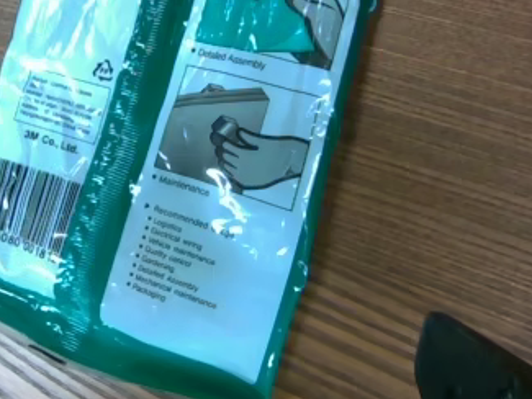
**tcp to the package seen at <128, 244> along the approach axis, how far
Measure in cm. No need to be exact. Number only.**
9

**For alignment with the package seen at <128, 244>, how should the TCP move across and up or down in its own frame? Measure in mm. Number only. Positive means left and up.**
(+24, -42)

